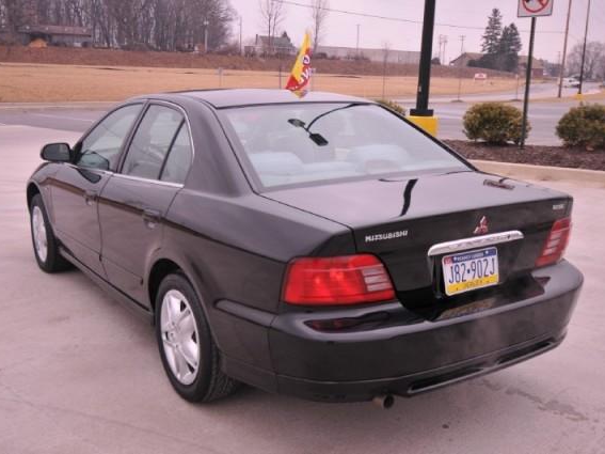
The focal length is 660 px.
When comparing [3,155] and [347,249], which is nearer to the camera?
[347,249]

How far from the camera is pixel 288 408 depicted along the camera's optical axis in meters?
3.24

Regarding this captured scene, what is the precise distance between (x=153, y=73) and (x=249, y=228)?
183 ft

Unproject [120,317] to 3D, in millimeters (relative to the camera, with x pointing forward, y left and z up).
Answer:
(4429, 1221, -607)

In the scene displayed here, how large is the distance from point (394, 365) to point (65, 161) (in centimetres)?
309

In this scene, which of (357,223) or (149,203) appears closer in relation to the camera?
(357,223)

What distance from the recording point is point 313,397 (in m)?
2.57

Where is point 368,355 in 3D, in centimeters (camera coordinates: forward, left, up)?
(250, -25, -48)

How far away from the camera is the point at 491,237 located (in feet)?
9.23

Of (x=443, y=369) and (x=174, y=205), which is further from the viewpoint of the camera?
(x=174, y=205)

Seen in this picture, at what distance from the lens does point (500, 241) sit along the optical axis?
9.37ft

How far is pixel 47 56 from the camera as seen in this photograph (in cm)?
6593

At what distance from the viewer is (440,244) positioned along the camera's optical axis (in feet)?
8.76

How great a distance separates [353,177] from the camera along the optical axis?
10.5ft

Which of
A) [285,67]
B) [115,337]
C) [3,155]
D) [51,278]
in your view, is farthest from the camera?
[285,67]

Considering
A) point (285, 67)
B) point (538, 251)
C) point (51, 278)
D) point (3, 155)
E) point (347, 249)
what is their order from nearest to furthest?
point (347, 249) → point (538, 251) → point (51, 278) → point (3, 155) → point (285, 67)

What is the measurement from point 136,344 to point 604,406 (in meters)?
2.60

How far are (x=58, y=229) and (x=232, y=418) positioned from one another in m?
2.48

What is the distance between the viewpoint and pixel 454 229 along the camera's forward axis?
8.86ft

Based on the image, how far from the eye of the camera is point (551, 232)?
3.13m

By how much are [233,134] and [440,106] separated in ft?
105

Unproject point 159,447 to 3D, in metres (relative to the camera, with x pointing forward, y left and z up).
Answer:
(2.90, 0.63, -0.96)

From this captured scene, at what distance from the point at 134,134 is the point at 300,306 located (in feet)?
6.34
